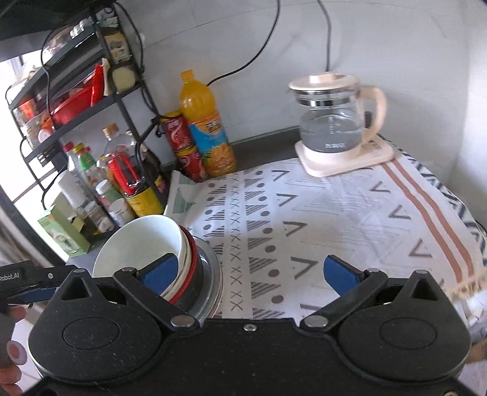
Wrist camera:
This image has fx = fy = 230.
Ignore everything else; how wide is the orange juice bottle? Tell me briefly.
That'd be about 7.9 centimeters.
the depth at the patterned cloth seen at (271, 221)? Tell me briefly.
The patterned cloth seen at (271, 221) sits about 44.2 centimeters away.
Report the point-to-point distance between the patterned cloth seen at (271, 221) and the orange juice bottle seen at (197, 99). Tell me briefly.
approx 32.1 centimeters
